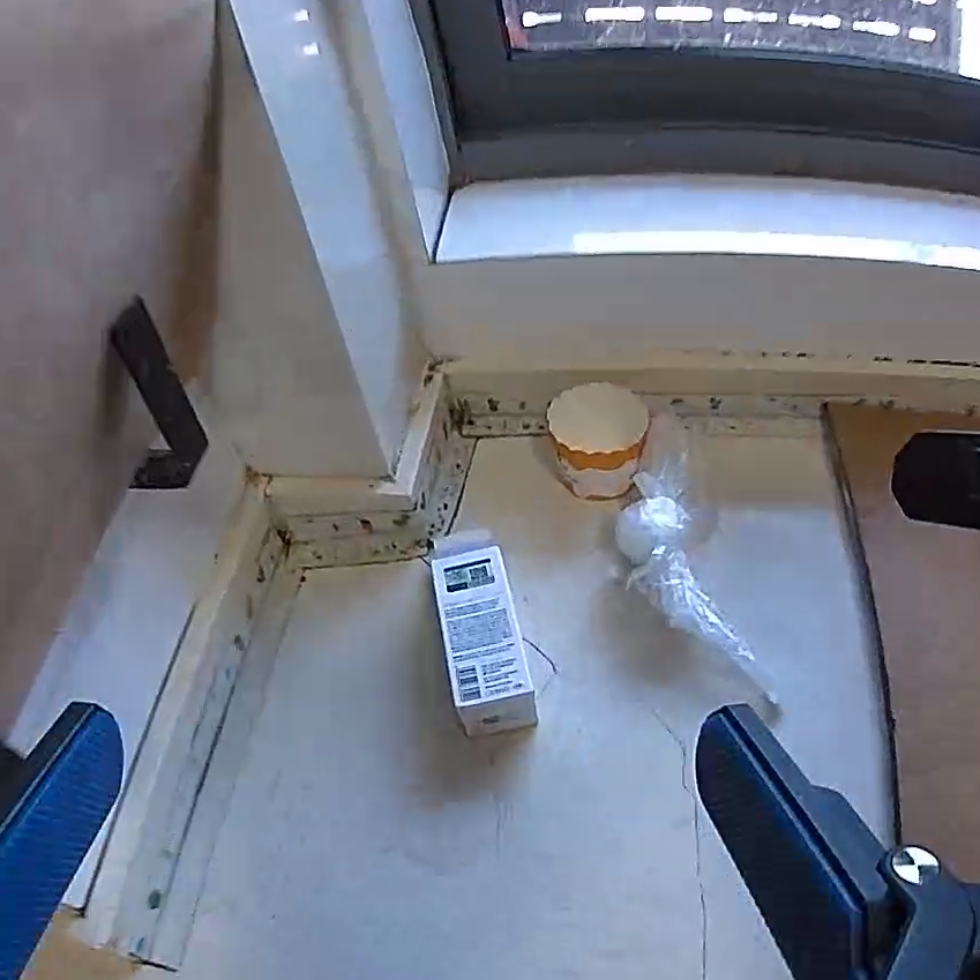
[request] On the screen, to get to the small white box at (483, 638), which vertical direction does the orange-and-white paper cup need to take?
[reply] Down
[request] Is the 2 cm finger gap too small to fit the small white box at (483, 638)?
[reply] Yes
